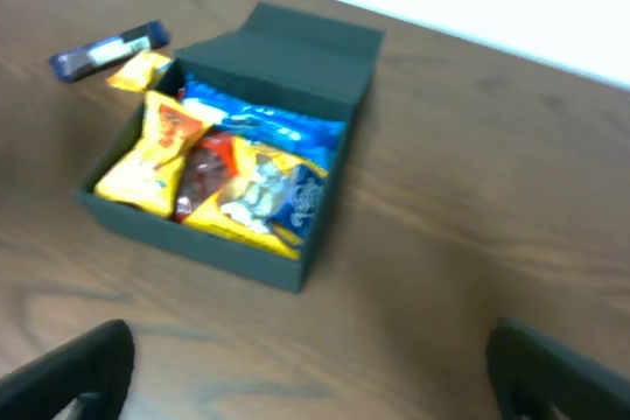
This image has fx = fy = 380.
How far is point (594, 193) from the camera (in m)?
0.435
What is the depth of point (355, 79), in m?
0.432
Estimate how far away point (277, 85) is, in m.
0.380
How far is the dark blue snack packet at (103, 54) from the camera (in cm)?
47.3
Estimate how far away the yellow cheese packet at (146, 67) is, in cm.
46.6
